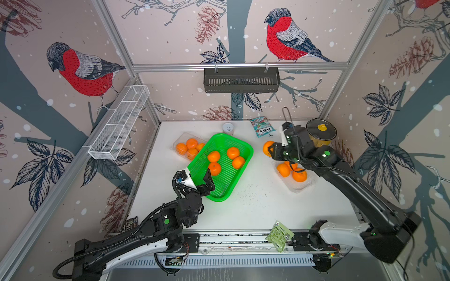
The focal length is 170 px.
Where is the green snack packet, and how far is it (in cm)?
(280, 234), 76.2 cm
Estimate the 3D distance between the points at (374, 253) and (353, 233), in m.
0.07
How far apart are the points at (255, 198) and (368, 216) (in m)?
0.52
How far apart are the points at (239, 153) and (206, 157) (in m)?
0.20
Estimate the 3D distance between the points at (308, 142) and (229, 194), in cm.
44.4
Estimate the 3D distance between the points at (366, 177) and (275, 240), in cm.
54.1
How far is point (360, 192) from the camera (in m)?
0.43
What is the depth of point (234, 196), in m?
0.88
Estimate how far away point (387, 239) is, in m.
0.39
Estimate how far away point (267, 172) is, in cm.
97.1
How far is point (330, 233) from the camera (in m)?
0.60
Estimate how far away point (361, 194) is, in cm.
42.6
